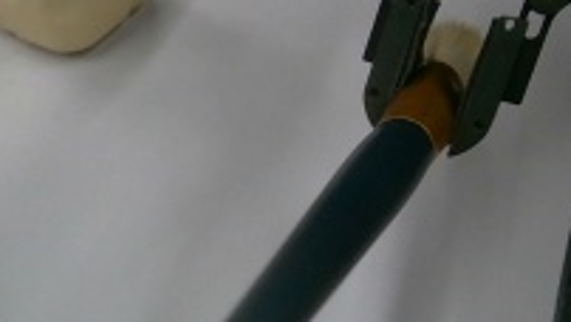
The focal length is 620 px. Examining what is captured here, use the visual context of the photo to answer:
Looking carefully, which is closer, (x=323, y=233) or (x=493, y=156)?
(x=323, y=233)

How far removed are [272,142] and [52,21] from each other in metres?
0.13

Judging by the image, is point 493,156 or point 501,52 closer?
point 501,52

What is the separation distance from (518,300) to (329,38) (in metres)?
0.17

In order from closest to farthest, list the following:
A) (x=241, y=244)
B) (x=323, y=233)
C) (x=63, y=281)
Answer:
1. (x=323, y=233)
2. (x=63, y=281)
3. (x=241, y=244)

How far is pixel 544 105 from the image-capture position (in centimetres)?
32.7

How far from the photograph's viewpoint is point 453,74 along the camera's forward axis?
18.9cm

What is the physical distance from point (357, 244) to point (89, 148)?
189 millimetres

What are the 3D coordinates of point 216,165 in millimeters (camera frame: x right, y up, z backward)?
(-33, -2, -283)

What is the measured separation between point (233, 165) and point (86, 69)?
0.338 feet

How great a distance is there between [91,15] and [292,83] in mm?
110

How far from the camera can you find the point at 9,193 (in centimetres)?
26.2

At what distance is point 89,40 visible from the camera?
32.2cm

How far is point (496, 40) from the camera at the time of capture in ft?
0.56

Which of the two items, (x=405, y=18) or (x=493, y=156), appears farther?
(x=493, y=156)

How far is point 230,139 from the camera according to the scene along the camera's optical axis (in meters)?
0.29

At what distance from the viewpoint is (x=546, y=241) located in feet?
0.89

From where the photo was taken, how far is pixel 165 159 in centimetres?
28.3

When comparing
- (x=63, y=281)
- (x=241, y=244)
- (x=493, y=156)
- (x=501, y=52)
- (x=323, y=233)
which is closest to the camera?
(x=323, y=233)

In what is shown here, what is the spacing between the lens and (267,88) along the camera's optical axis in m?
0.32

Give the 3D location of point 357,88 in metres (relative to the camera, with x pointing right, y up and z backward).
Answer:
(0.036, 0.037, -0.326)

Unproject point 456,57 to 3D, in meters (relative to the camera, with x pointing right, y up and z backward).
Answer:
(0.050, 0.030, -0.192)

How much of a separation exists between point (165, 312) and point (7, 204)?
0.09 m
